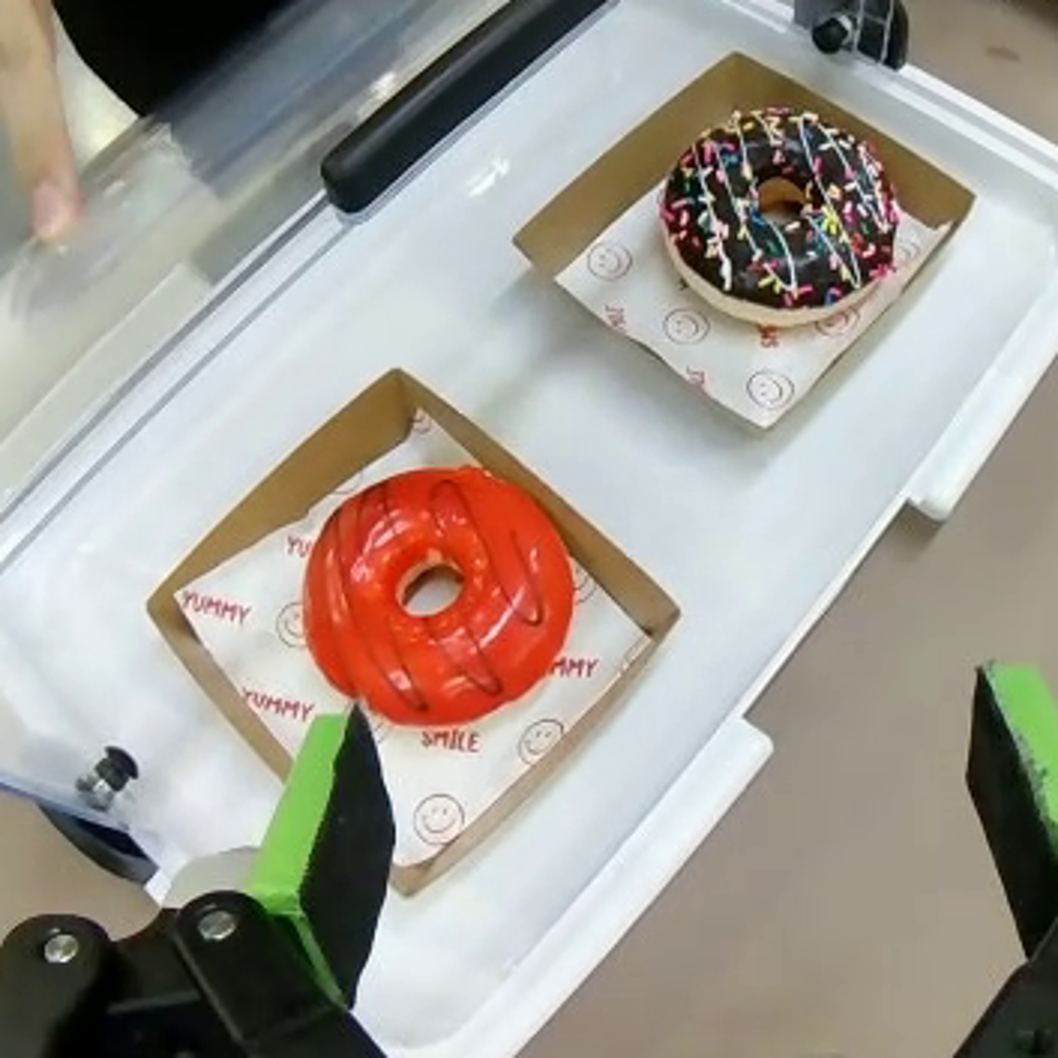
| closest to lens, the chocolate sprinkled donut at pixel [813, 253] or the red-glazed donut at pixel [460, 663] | The red-glazed donut. |
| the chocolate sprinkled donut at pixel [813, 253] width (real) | 0.094 m. |
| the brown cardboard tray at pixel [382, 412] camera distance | 0.397 m. |
